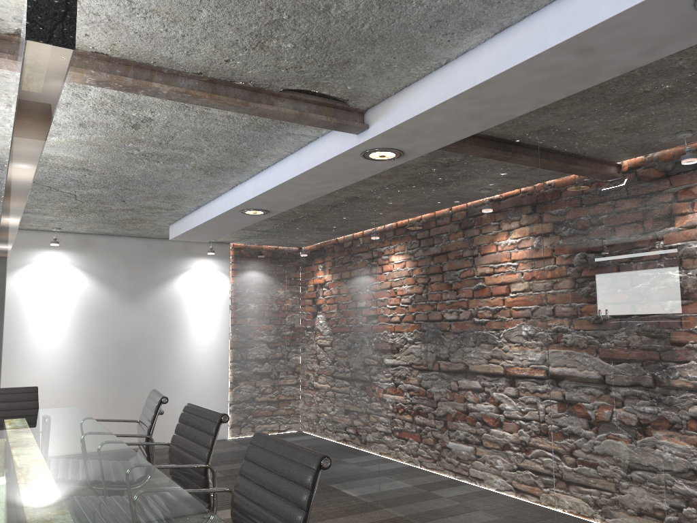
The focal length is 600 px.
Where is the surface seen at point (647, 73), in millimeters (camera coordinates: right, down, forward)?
(1164, -732, 2348)

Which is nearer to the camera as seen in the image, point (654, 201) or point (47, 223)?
point (654, 201)

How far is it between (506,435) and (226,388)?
415 centimetres

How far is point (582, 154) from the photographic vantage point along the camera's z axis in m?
2.79

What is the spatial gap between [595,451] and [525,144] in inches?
59.4

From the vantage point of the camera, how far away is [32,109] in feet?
4.09

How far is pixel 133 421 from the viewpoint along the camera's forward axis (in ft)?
11.5

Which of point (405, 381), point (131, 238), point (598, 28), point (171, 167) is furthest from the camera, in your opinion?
point (131, 238)

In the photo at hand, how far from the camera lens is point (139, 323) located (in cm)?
621

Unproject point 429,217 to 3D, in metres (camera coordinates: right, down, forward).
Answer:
(0.50, -0.27, 3.74)

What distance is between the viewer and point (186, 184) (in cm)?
405

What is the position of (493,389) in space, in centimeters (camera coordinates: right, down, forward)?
(77, 68, 319)

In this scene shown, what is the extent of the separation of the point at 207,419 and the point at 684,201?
2115 millimetres

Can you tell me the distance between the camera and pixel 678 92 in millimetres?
2407

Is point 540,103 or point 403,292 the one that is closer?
point 540,103

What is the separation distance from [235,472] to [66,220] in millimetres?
2649

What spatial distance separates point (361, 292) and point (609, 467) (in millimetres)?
2154

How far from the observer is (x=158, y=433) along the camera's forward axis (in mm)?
6204

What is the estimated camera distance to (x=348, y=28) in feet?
6.49

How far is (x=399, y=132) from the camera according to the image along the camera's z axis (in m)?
2.60

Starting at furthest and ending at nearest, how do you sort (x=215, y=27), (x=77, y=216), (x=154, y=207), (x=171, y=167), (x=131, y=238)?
(x=131, y=238)
(x=77, y=216)
(x=154, y=207)
(x=171, y=167)
(x=215, y=27)

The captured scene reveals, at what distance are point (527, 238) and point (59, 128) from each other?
2361mm

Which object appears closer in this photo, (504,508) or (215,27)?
(215,27)
